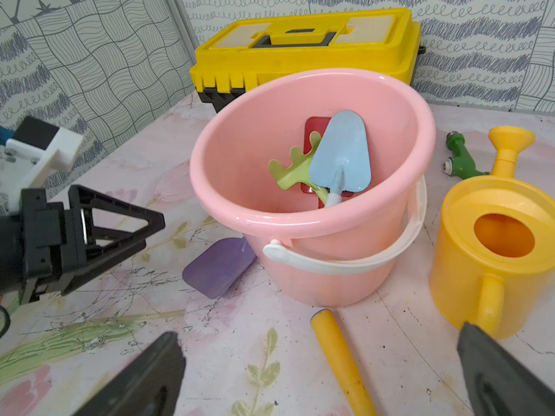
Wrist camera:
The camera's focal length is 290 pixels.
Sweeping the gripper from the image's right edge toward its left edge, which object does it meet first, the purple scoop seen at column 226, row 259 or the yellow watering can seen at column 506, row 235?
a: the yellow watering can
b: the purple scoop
a
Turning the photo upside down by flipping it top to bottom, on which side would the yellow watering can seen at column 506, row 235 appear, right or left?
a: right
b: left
a
